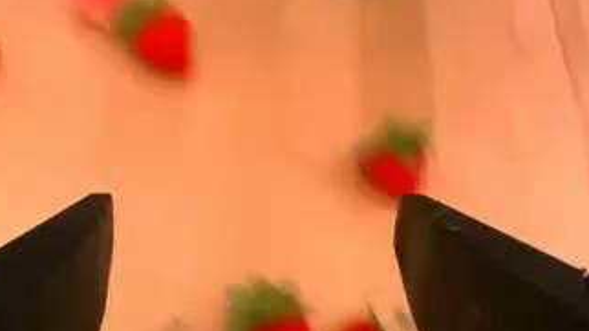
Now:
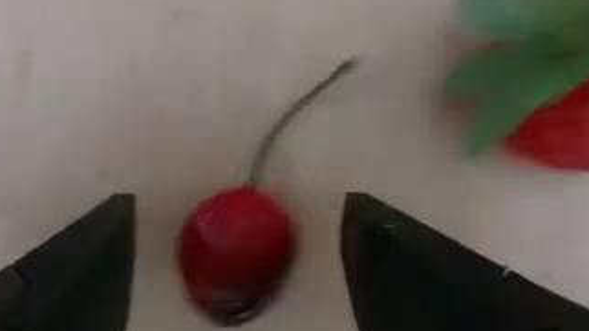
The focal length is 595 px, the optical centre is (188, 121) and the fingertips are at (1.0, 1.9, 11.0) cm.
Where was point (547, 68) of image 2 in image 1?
[253, 320]
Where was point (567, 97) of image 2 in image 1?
out of view
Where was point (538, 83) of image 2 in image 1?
[250, 326]
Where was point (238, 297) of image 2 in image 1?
out of view
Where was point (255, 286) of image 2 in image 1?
out of view
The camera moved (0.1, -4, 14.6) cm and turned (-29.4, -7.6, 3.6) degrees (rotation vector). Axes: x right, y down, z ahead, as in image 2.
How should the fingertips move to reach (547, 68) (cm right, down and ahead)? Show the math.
Same point in image 1: (253, 320)
Lens distortion: small
Without the rotation = (253, 320) rotated by (29.4, 7.6, -3.6) degrees = (335, 0)
Parallax in x = 335 - 547 = -212 px
Pixels from centre = 335 - 188 = 147 px
Depth = (focal length · move right - pixels from centre · move ahead) / parallax = (595 · 0.1 - 147 · 14.6) / (-212) = (59.5 - 2146.2) / (-212) = -2086.7 / (-212) = 9.8 cm
Right of the camera = (x - centre x) · depth / focal length = (547 - 188) · 9.8 / 595 = 5.9 cm
Down from the camera = (y - centre y) · depth / focal length = (68 - 121) · 9.8 / 595 = -0.9 cm
From the fingertips = (right, down, depth) - fingertips = (5.9, -0.9, 9.8) - (1.0, 1.9, 11.0) = (4.9, -2.8, -1.2) cm
Would closing now pinch that exact spot? no
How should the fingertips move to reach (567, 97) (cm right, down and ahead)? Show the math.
Same point in image 1: out of view, so can't triangulate
Depth ≈ 9.8 cm
Right of the camera = (x - centre x) · depth / focal length = (567 - 188) · 9.8 / 595 = 6.2 cm
Down from the camera = (y - centre y) · depth / focal length = (97 - 121) · 9.8 / 595 = -0.4 cm
From the fingertips = (right, down, depth) - fingertips = (6.2, -0.4, 9.8) - (1.0, 1.9, 11.0) = (5.2, -2.3, -1.2) cm
Would closing now pinch that exact spot? no
